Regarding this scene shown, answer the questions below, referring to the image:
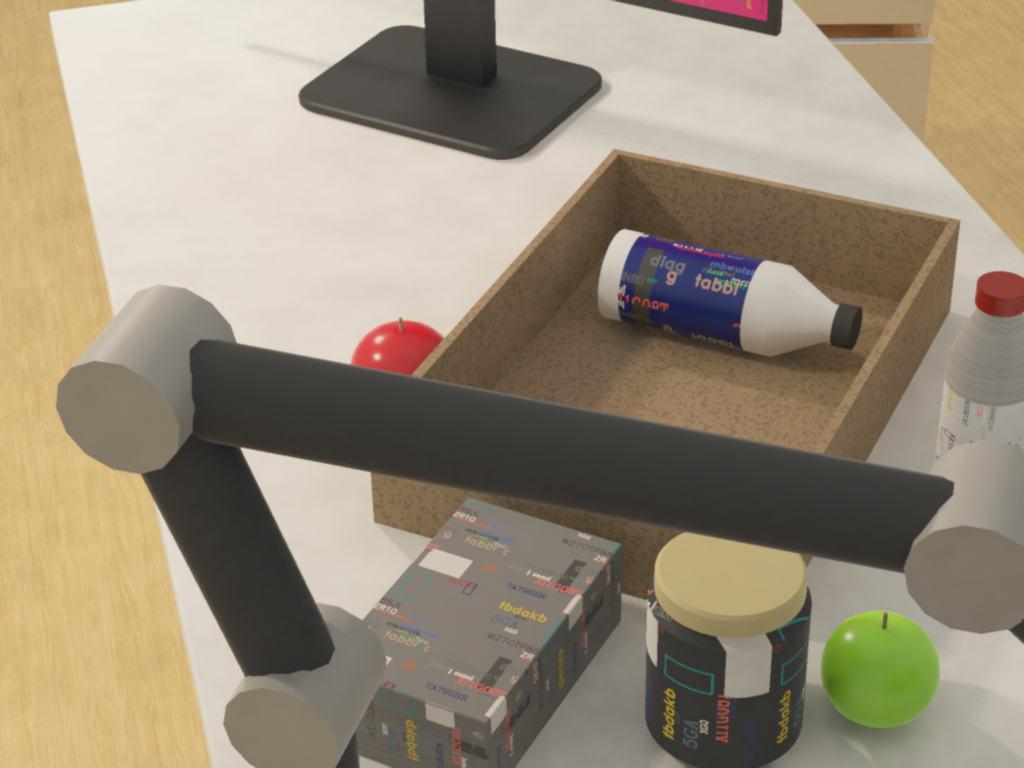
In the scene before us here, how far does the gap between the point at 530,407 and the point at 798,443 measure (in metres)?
0.51

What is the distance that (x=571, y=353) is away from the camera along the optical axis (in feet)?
4.88

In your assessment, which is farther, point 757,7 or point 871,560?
point 757,7

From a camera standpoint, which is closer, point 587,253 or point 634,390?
point 634,390

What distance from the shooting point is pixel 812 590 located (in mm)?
1278

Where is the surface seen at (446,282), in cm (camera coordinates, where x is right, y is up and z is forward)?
(-4.8, 7.4, 157.1)

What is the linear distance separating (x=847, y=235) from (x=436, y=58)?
0.45 metres

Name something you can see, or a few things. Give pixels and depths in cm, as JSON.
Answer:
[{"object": "bottle", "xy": [719, 297], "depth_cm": 144.9}, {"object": "jar", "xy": [726, 651], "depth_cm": 110.0}]

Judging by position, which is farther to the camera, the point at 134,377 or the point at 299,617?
the point at 299,617

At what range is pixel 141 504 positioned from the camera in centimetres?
270.4

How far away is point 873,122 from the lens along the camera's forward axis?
5.787ft

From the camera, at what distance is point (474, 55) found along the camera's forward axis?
1.79 metres

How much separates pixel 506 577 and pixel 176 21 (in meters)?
0.92

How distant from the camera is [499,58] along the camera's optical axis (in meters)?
1.85

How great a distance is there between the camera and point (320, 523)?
4.394 ft

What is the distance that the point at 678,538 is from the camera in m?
1.15

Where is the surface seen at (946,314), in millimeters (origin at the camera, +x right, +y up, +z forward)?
(307, 49, 1517)

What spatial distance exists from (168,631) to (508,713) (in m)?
1.43
